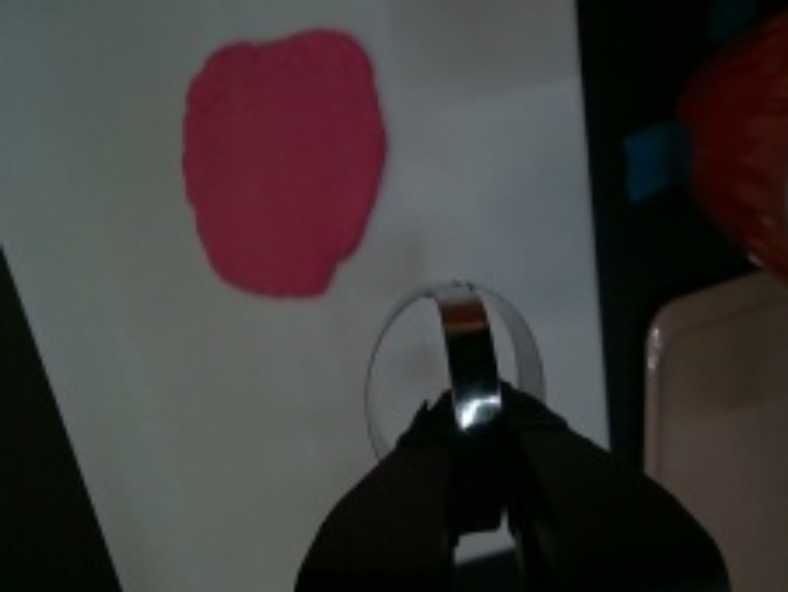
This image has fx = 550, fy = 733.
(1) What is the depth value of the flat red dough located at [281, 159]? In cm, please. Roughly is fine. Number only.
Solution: 25
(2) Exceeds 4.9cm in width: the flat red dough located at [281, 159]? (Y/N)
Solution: Y
